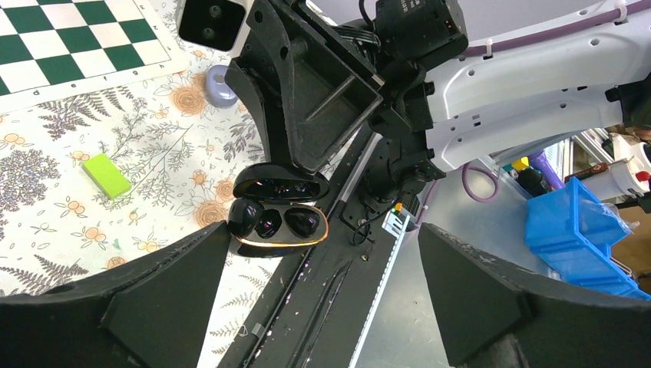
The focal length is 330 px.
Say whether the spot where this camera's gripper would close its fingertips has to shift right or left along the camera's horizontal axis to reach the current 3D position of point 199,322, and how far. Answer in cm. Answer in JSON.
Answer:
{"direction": "left", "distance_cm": 4.3}

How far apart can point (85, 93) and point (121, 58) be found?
0.233ft

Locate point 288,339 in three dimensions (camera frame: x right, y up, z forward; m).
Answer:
(-0.049, -0.192, 0.414)

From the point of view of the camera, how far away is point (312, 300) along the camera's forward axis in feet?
1.47

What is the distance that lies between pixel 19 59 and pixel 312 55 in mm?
394

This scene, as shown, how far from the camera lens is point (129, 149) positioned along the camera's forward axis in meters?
0.40

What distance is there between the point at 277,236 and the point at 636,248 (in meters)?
2.93

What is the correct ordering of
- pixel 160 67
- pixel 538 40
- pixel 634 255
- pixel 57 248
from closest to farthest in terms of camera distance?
pixel 538 40, pixel 57 248, pixel 160 67, pixel 634 255

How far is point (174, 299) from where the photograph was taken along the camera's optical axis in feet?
0.31

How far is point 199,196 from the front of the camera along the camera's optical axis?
1.395 ft

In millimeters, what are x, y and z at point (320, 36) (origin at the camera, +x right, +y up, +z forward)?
(-4, 96, 209)

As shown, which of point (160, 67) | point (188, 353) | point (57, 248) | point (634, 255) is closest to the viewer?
point (188, 353)

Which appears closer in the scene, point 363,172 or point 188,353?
point 188,353

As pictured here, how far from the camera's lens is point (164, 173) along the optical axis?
41.4 centimetres

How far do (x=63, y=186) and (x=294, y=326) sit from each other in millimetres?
313

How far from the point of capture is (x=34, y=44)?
39.4cm

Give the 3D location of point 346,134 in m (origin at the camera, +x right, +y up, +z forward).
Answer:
(0.011, 0.030, 0.189)

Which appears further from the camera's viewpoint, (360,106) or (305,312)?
(305,312)

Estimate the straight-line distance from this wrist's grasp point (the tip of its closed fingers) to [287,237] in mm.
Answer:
20

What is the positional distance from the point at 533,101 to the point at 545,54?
0.09 m

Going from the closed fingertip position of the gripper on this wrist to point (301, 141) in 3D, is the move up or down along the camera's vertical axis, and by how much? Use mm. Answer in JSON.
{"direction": "up", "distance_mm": 43}

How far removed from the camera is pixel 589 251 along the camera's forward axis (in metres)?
0.65

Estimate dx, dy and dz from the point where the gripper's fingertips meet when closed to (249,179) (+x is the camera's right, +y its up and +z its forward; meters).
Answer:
(-0.033, 0.022, 0.003)

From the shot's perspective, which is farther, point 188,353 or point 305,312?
point 305,312

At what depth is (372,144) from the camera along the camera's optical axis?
0.60 meters

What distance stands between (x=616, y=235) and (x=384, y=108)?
769 millimetres

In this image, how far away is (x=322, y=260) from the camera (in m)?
0.48
